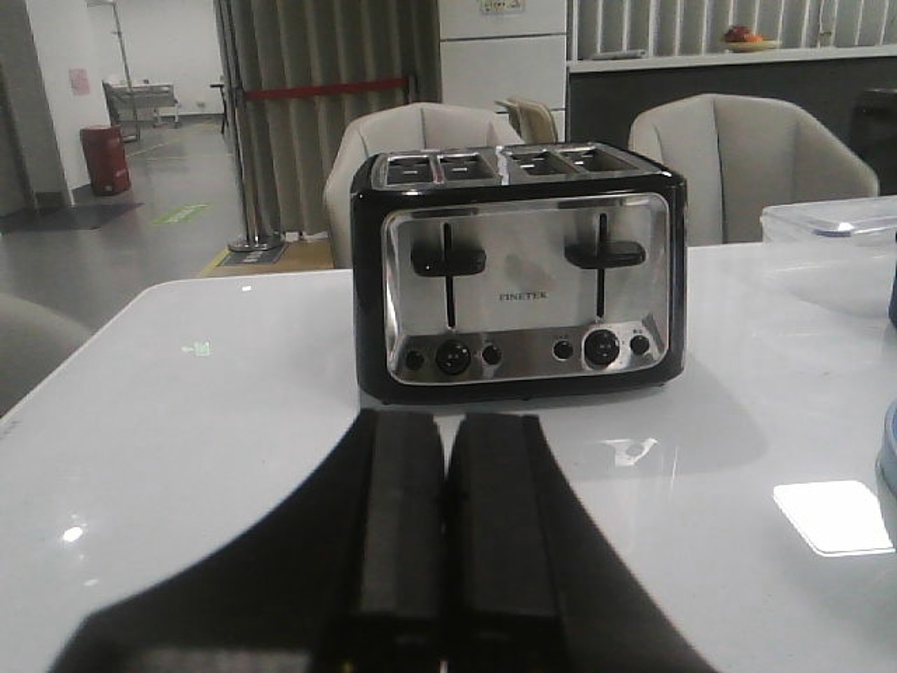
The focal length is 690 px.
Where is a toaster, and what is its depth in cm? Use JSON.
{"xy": [519, 269], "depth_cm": 51.4}
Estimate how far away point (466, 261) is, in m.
0.50
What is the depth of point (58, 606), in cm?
37.0
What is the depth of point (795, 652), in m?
0.32
